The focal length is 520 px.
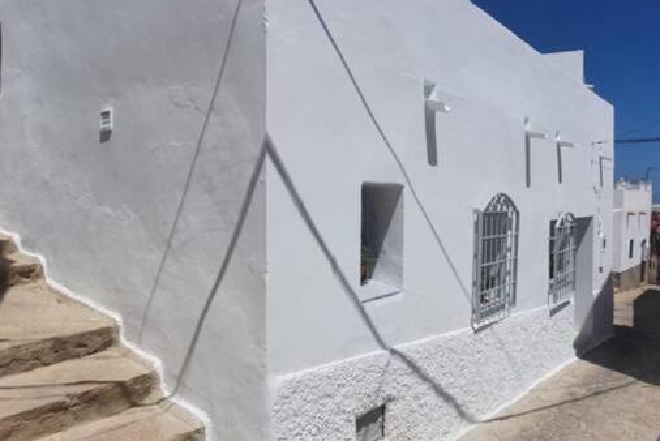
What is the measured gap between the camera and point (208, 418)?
10.9 ft

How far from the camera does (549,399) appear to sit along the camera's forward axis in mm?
6146

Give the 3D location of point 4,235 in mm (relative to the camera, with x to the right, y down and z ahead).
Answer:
(-3183, 143, 4830)

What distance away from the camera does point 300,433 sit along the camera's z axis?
3.22 meters

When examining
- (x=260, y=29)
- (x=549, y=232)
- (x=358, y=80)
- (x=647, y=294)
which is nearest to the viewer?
(x=260, y=29)

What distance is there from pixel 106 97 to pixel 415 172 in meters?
2.48

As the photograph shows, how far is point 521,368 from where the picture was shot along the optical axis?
6076 millimetres

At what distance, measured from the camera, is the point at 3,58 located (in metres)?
4.74

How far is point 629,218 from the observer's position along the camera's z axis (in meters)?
19.2

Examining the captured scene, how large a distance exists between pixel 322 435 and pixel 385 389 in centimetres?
73

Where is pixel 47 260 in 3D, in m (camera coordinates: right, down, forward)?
(-2.52, 0.35, 4.44)

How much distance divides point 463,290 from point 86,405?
3266mm

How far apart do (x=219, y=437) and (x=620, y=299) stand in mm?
14317

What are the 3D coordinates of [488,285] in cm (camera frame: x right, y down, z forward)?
(158, 64, 537)

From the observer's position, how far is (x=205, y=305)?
10.8 ft

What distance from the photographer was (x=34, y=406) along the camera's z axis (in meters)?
2.92

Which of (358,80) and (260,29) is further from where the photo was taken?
(358,80)

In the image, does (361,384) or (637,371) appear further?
(637,371)

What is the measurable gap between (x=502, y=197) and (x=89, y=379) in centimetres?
421

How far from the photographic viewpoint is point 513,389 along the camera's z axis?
5908mm

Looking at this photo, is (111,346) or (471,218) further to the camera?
(471,218)

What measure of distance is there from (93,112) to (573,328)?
696 cm

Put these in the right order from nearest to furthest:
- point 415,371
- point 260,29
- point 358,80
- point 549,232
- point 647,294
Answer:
point 260,29
point 358,80
point 415,371
point 549,232
point 647,294
